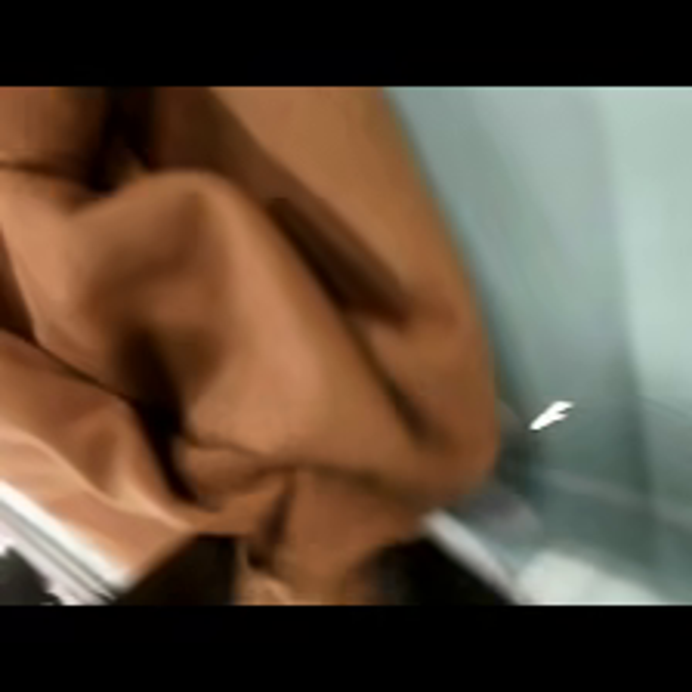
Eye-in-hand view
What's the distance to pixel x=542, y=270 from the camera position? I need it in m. 0.111
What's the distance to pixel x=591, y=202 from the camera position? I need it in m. 0.100
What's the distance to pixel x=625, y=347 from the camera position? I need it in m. 0.108
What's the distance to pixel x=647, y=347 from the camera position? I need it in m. 0.105
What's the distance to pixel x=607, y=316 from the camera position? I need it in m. 0.108
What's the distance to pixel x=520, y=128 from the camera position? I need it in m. 0.101
